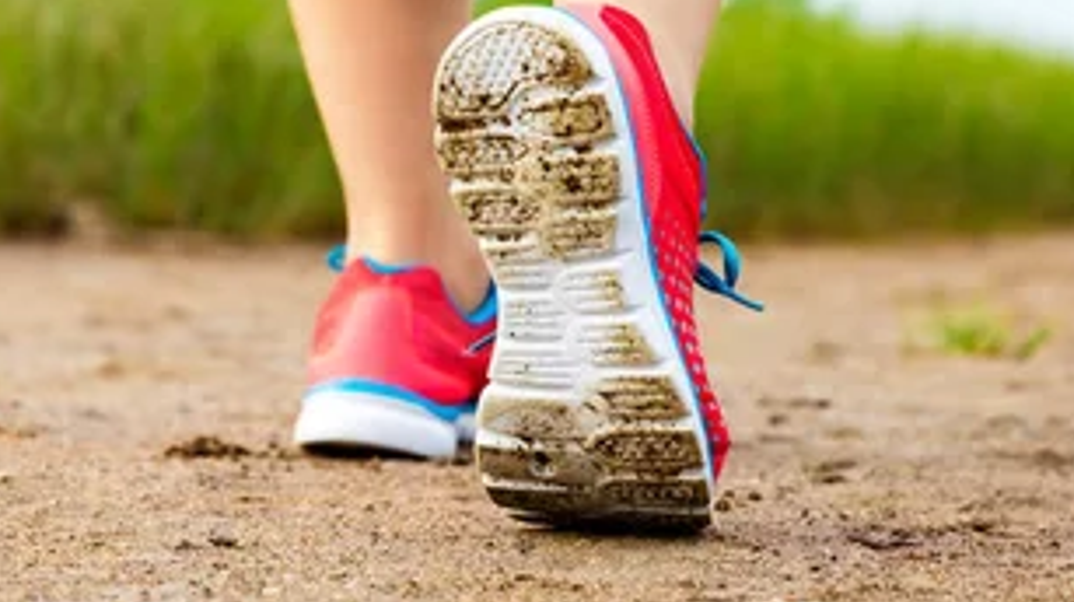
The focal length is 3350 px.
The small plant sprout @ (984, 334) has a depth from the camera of 248 centimetres.
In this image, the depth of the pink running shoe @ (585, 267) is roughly 131 centimetres.
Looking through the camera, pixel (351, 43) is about 166 centimetres away.
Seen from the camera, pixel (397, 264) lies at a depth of 165 centimetres.
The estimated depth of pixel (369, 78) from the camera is 166 centimetres.
